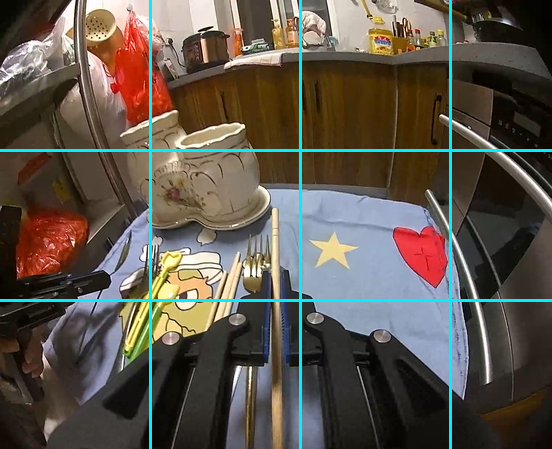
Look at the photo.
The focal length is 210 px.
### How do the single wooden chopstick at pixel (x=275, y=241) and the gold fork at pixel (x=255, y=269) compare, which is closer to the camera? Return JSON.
{"value": "single wooden chopstick"}

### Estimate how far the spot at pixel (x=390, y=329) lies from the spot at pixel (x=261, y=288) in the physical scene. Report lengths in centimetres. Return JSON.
{"value_cm": 11.9}

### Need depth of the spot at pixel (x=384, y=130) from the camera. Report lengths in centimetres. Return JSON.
{"value_cm": 83.4}

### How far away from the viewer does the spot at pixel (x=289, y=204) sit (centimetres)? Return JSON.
{"value_cm": 28.1}

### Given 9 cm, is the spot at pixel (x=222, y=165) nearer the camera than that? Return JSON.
{"value": false}

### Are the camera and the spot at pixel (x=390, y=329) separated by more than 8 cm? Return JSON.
{"value": true}

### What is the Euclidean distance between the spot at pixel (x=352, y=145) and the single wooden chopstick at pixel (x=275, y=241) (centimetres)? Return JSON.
{"value_cm": 97.1}

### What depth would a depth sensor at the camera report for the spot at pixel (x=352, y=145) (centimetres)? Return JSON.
{"value_cm": 93.7}

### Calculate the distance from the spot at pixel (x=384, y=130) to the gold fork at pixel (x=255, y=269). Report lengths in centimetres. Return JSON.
{"value_cm": 96.8}

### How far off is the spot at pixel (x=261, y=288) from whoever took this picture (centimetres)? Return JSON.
{"value_cm": 10.2}

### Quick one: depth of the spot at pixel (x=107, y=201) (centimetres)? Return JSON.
{"value_cm": 52.6}

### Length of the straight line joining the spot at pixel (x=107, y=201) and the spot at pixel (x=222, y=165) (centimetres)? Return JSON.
{"value_cm": 58.1}

